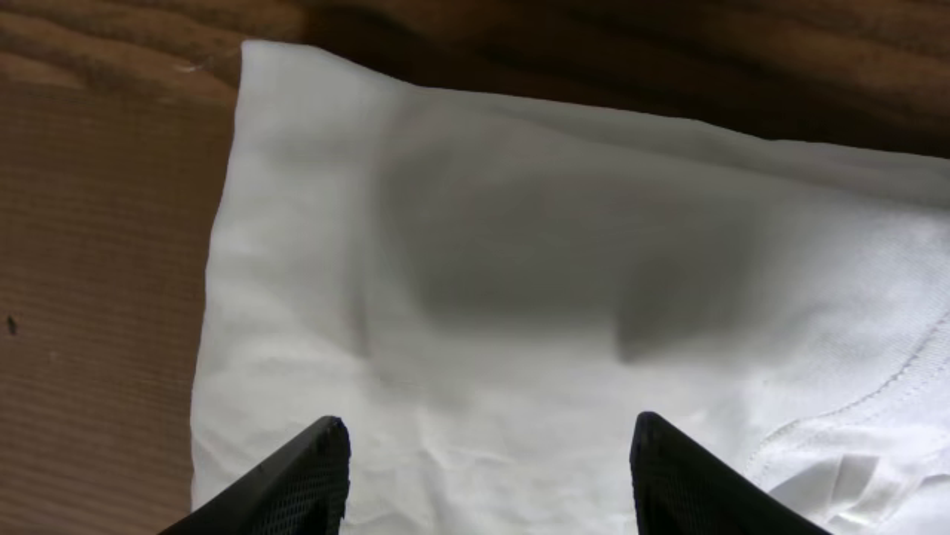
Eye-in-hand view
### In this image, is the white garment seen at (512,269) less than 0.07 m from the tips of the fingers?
Yes.

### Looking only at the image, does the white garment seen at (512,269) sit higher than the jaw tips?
Yes.

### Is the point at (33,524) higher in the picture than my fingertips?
No.

